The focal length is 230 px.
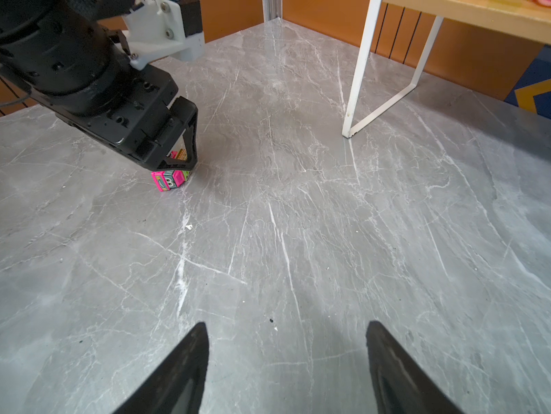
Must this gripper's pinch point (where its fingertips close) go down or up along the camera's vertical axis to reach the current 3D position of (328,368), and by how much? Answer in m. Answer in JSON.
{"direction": "down", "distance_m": 0.070}

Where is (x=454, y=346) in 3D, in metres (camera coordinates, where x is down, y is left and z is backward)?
(0.106, -0.146, -0.184)

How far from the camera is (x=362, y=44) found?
0.244 metres

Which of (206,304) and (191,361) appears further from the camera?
(206,304)

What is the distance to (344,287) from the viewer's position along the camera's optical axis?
21.6cm

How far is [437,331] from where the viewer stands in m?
0.191

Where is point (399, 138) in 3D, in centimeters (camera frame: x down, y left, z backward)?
(-9.4, -18.2, -32.9)

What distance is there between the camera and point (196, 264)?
0.779 feet

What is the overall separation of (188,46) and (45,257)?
24.5cm

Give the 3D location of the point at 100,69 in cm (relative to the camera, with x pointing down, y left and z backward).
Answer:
(-8.4, 11.4, -15.5)

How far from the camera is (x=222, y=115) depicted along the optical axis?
0.379 m

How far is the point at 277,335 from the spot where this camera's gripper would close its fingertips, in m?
0.115

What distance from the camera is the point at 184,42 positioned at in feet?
0.656

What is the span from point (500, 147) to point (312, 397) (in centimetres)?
38.5

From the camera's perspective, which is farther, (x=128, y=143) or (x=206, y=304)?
(x=206, y=304)

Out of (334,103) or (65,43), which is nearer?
(65,43)

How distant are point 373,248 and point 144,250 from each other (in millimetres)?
237

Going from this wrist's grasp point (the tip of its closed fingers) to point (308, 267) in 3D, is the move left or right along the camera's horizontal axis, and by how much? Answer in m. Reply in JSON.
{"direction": "right", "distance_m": 0.029}

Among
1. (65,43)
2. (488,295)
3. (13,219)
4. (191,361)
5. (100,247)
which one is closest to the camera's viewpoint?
(191,361)

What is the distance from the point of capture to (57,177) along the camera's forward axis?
316 mm

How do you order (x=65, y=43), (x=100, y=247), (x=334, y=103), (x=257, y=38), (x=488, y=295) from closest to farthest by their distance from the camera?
(x=65, y=43), (x=488, y=295), (x=100, y=247), (x=334, y=103), (x=257, y=38)

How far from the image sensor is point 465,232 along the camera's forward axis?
0.239 meters

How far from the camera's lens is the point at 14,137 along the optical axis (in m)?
0.371

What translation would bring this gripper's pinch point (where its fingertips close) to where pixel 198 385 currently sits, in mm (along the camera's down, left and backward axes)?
(13, 32, 8)

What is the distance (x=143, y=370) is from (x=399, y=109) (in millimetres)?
448

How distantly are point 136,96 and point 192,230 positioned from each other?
13.1 centimetres

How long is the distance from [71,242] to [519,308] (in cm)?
43.9
